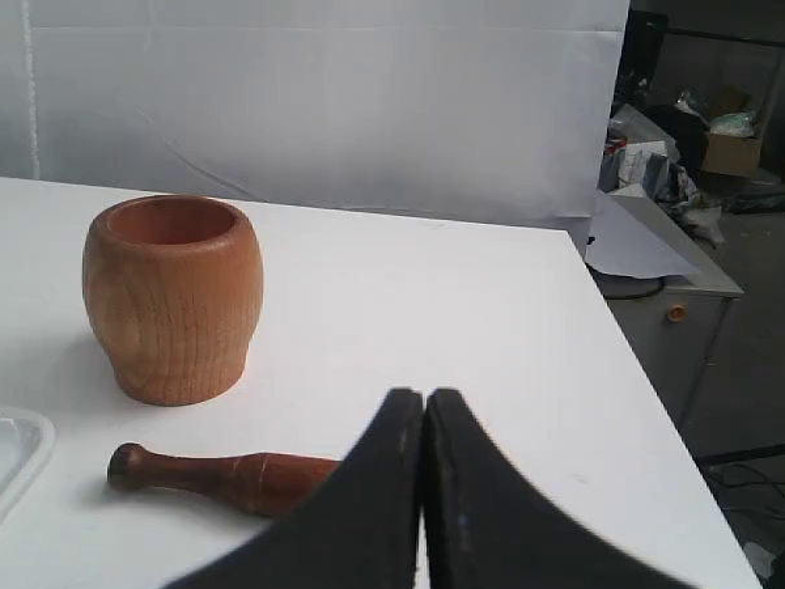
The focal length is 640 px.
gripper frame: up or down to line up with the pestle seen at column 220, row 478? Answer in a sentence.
It's down.
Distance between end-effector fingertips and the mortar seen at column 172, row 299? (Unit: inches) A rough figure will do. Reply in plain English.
Distance from the fingertips to the mortar seen at column 172, row 299: 11 inches.
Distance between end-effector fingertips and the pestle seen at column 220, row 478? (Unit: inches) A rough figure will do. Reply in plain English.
Distance from the fingertips to the pestle seen at column 220, row 478: 10 inches.
